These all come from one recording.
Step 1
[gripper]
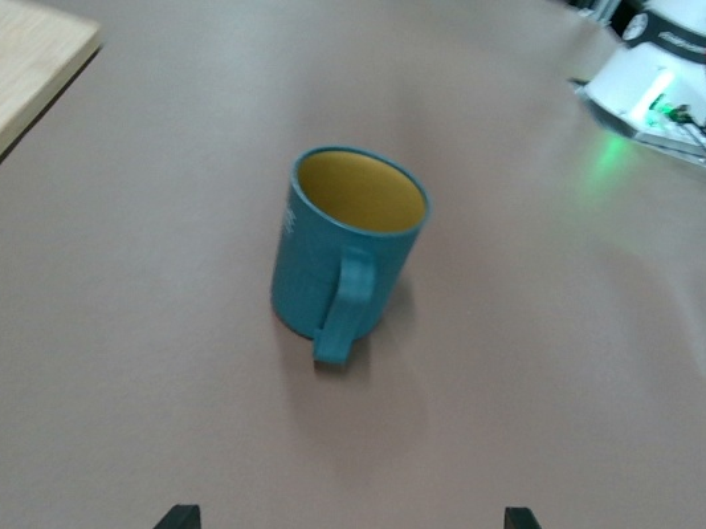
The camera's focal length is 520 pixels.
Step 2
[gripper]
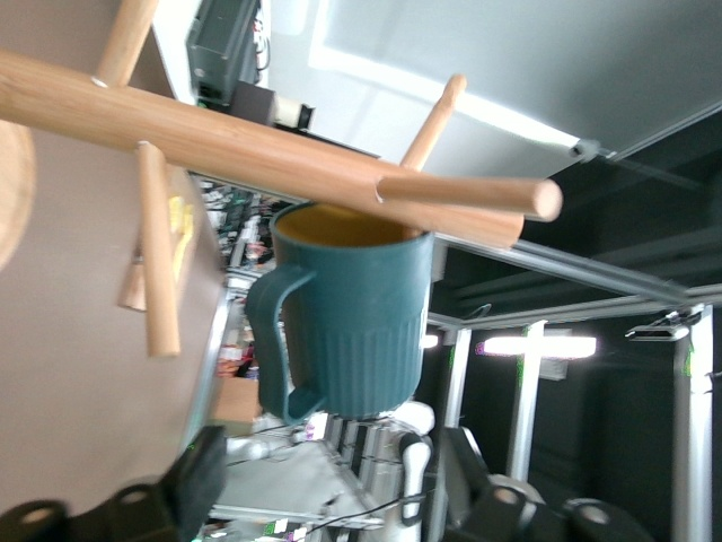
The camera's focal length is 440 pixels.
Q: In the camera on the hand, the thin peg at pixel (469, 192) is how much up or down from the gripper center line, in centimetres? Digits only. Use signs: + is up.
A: 9.0
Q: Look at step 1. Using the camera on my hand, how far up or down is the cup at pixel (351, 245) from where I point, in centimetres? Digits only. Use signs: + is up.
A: 9.3
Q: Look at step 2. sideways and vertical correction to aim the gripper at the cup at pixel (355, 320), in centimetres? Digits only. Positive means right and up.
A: (0.7, 4.1)
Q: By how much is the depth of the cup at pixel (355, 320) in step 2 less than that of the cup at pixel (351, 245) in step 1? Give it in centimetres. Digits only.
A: 7.9
